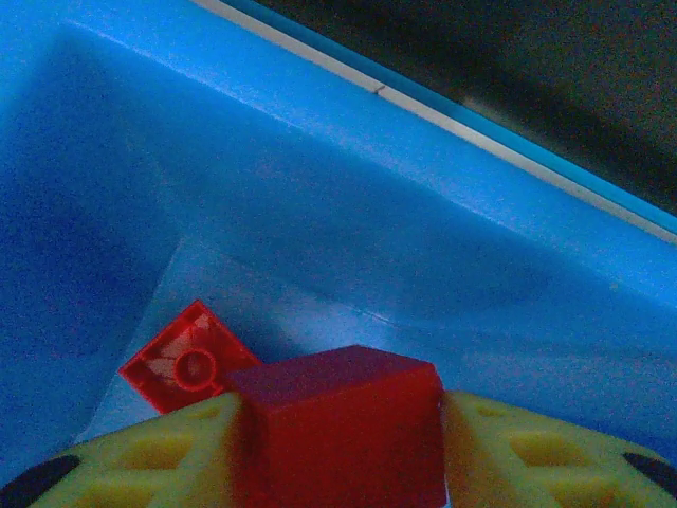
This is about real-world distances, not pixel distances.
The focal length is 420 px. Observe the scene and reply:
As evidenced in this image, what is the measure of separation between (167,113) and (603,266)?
0.252ft

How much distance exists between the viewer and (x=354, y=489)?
0.265 ft

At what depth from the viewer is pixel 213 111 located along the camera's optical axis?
6.4 centimetres

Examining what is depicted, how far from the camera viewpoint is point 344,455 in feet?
0.26

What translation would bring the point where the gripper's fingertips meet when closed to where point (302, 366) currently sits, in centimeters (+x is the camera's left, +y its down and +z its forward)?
(1.0, -0.9, 0.6)

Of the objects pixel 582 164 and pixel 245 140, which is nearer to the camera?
pixel 245 140

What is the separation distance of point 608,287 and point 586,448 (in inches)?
1.05

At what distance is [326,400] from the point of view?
0.08 metres

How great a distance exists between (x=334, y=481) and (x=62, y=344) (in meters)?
0.07

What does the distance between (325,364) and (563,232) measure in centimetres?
5.9

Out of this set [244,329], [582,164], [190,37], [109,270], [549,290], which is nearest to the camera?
[190,37]

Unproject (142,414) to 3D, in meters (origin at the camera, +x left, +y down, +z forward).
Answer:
(0.069, 0.054, 0.143)

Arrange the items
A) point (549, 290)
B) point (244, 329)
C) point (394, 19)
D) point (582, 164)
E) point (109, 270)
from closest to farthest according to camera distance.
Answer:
point (549, 290), point (109, 270), point (244, 329), point (394, 19), point (582, 164)

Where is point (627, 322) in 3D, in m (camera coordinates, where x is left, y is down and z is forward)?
(-0.056, 0.013, 0.080)

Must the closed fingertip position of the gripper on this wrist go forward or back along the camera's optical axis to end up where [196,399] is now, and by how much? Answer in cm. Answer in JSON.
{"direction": "forward", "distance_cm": 4.0}

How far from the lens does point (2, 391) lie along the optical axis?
81 mm

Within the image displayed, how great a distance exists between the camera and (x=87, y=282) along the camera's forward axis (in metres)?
0.10

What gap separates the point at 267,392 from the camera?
0.275ft

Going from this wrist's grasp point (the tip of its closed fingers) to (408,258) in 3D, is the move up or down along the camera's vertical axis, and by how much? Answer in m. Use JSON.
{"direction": "up", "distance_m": 0.034}

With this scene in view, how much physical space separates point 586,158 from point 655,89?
0.173 feet

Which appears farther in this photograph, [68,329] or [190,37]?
[68,329]

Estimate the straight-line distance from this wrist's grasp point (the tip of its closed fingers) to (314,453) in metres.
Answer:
0.02

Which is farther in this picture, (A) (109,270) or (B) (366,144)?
(A) (109,270)

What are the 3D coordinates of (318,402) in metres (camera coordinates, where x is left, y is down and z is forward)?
(0.004, 0.028, 0.079)

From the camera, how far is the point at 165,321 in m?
0.15

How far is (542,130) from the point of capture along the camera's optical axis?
0.22 m

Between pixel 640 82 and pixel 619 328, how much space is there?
0.14 metres
